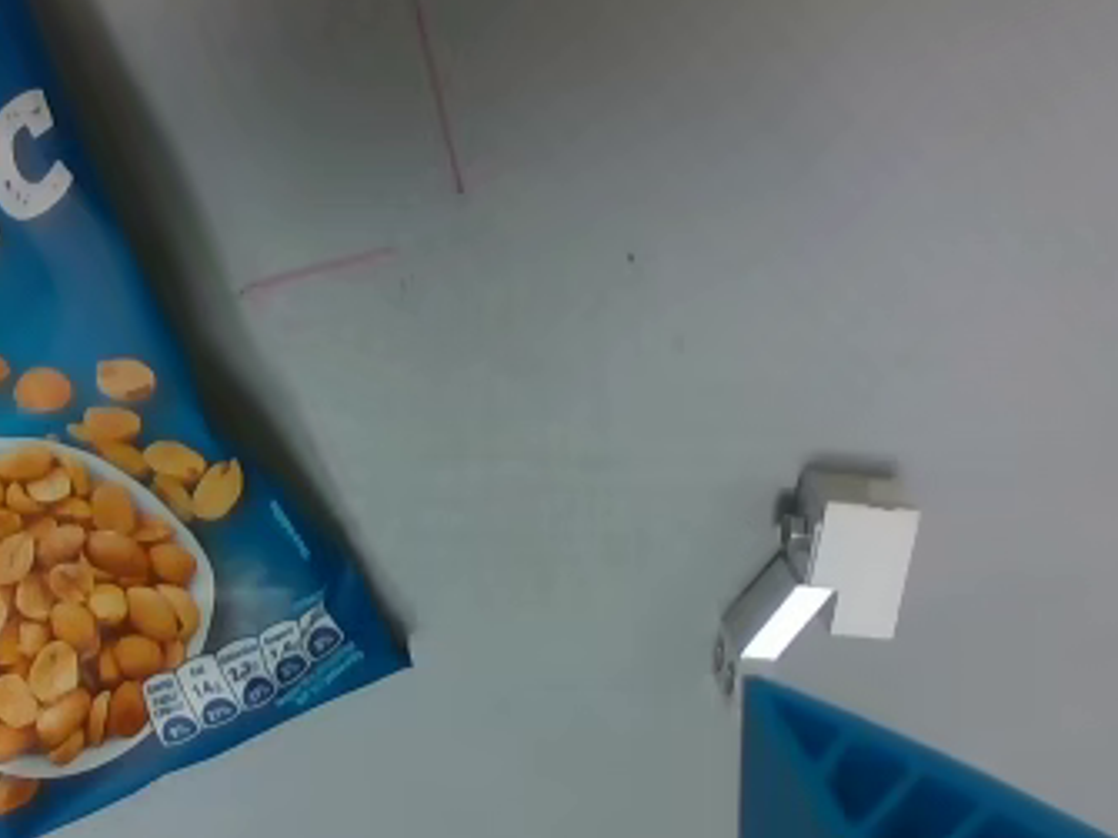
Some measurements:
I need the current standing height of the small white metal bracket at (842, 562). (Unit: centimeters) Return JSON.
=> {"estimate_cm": 2.0}
